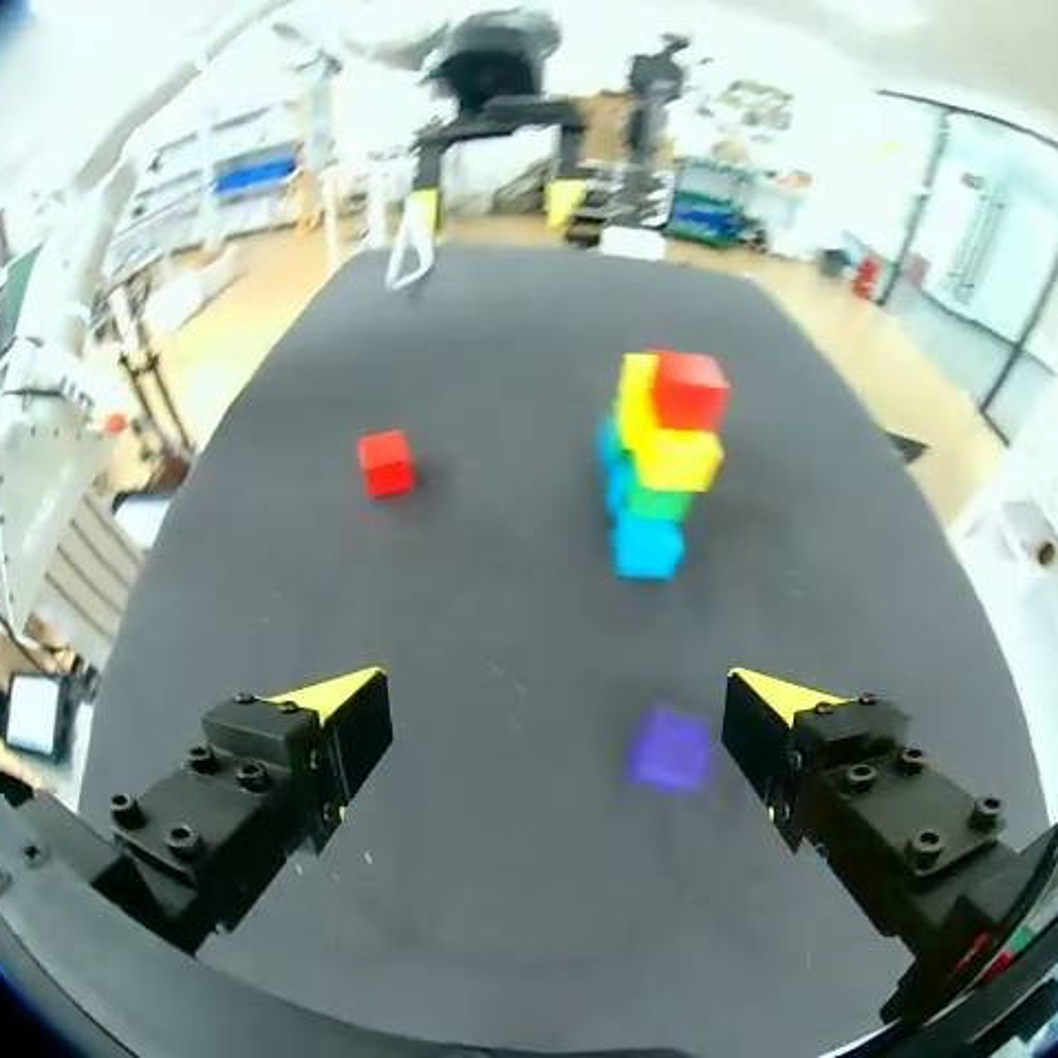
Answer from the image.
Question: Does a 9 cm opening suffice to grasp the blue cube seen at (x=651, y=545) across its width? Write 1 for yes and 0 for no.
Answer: 1

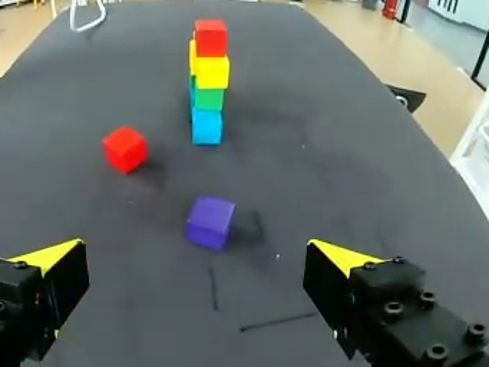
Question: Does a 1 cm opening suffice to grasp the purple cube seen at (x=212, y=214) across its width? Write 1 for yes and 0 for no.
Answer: 0

